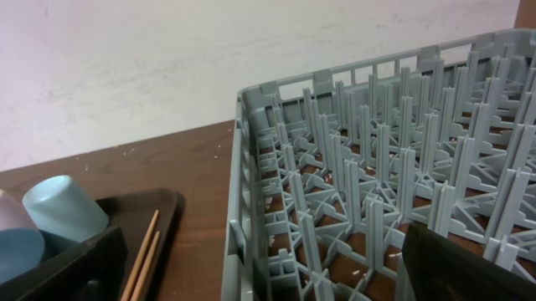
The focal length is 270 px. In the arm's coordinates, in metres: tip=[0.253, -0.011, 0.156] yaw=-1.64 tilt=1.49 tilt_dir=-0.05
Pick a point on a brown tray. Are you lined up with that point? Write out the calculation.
Brown tray: pixel (129, 208)
Where the gripper would land if it went straight down: below the image
Gap right in the image ≈ -0.246 m
Gap up in the image ≈ 0.244 m
Image right, in the arm's axes = (cos(yaw), sin(yaw)) = (cos(-1.64), sin(-1.64)) = (-0.069, -0.998)
Image up, in the arm's axes = (-sin(yaw), cos(yaw)) = (0.998, -0.069)
Move = gap right · image right + gap up · image up = -0.246 · (-0.069, -0.998) + 0.244 · (0.998, -0.069) = (0.260, 0.229) m
New position = tip + move = (0.253, -0.011) + (0.260, 0.229) = (0.513, 0.218) m
Distance to move = √(0.260² + 0.229²) = 0.346 m
Lined up (within 0.02 m)? 0.346 ≥ 0.02, so no
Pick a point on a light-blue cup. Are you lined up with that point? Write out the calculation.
Light-blue cup: pixel (68, 216)
Where the gripper would land if it went straight down: below the image
Gap right in the image ≈ -0.283 m
Gap up in the image ≈ 0.189 m
Image right, in the arm's axes = (cos(yaw), sin(yaw)) = (cos(-1.64), sin(-1.64)) = (-0.069, -0.998)
Image up, in the arm's axes = (-sin(yaw), cos(yaw)) = (0.998, -0.069)
Move = gap right · image right + gap up · image up = -0.283 · (-0.069, -0.998) + 0.189 · (0.998, -0.069) = (0.208, 0.269) m
New position = tip + move = (0.253, -0.011) + (0.208, 0.269) = (0.461, 0.258) m
Distance to move = √(0.208² + 0.269²) = 0.340 m
Lined up (within 0.02 m)? 0.340 ≥ 0.02, so no
